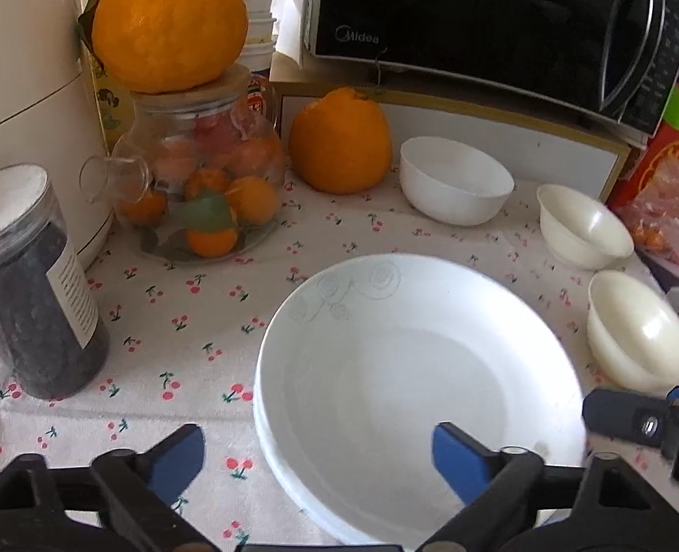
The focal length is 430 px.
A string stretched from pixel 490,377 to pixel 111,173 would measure twenty-seven centimetres.
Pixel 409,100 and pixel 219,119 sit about twenty-five centimetres from each other.
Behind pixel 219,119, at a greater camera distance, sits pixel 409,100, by eighteen centimetres.
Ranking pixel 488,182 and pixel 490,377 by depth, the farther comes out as pixel 488,182.
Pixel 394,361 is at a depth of twenty-four centimetres.
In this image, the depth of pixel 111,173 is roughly twenty-four centimetres.
